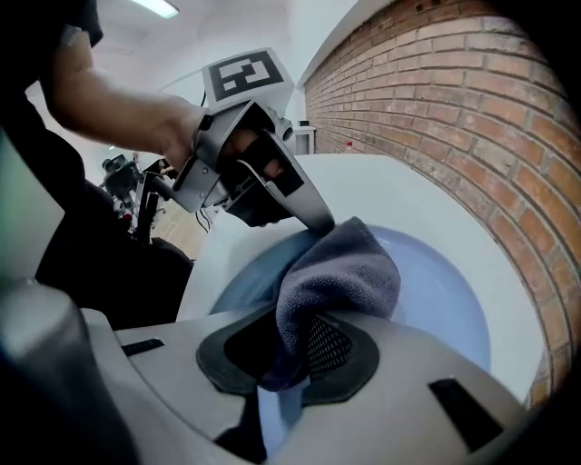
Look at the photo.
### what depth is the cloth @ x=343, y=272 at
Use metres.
0.088 m

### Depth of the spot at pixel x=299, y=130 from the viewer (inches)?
59.1 in

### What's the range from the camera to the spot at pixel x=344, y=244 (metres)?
0.105 m

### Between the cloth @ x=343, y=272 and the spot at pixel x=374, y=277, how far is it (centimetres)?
2.6 cm

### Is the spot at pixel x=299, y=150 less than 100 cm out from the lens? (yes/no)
no

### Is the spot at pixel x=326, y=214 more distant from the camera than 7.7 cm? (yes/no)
yes

